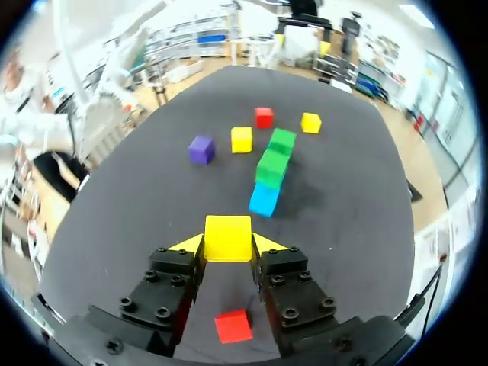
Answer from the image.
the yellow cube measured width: 3 cm
